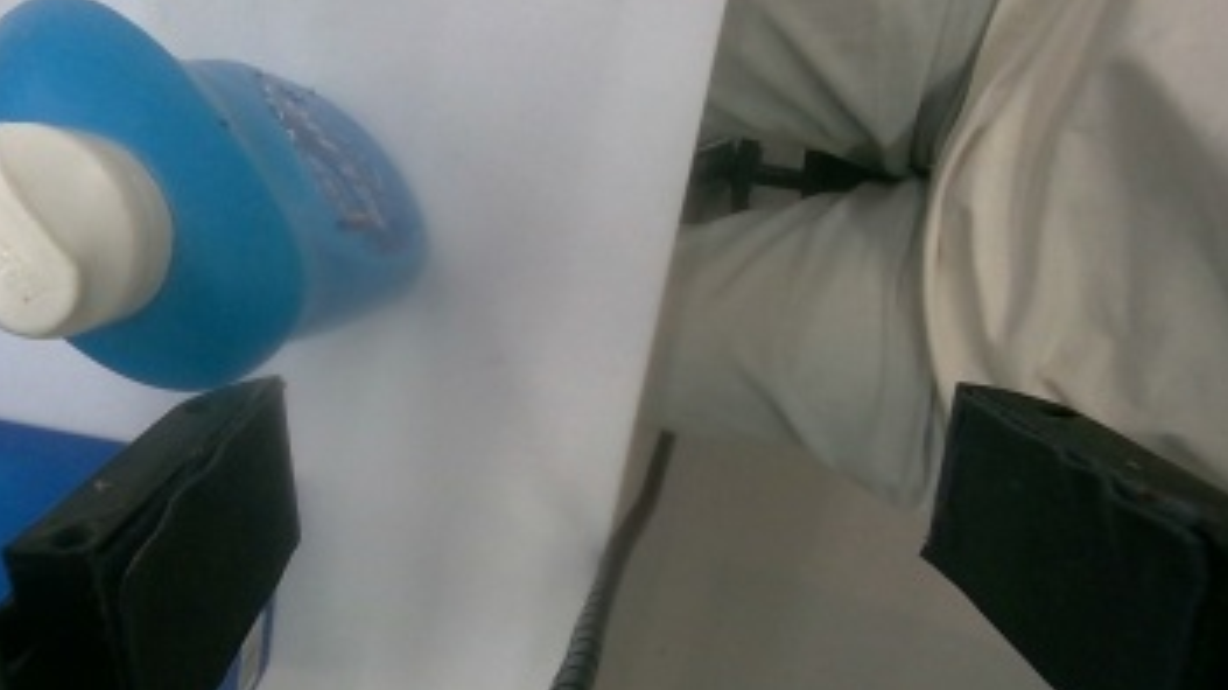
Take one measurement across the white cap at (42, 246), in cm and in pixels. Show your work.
True size ≈ 3.1 cm
Opposite edges: (14, 330), (80, 134)
Apparent size = √((80 − 14)² + (330 − 134)²) = 207 px
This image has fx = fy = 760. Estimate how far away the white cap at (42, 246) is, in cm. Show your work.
Depth = focal length × true size / apparent size = 760 × 3.1 / 207 = 11.4 cm
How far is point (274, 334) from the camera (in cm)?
14.3
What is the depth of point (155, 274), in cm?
12.2
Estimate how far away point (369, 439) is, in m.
0.320
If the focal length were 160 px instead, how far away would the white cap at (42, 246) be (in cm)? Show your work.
Depth = focal length × true size / apparent size = 160 × 3.1 / 207 = 2.4 cm
